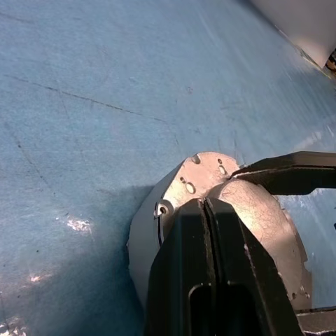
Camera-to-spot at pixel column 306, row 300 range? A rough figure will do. 11 centimeters
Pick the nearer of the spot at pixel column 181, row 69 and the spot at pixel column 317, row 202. The spot at pixel column 181, row 69
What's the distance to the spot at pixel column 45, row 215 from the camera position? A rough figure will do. 12 centimeters
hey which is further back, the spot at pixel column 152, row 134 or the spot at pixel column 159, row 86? The spot at pixel column 159, row 86
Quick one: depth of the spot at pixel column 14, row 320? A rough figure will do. 9 centimeters
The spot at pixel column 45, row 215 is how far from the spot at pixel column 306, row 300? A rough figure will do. 11 centimeters
